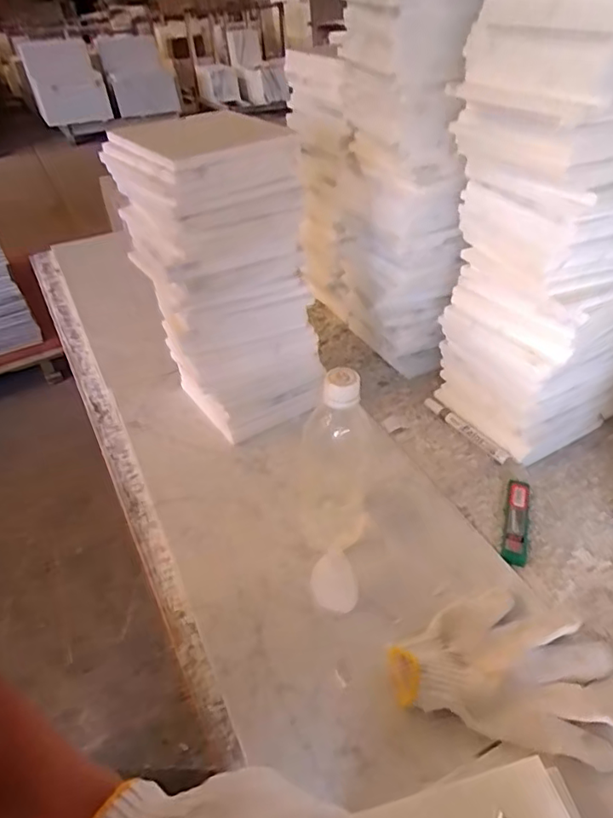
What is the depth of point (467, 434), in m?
0.710
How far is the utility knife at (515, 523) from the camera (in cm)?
60.1
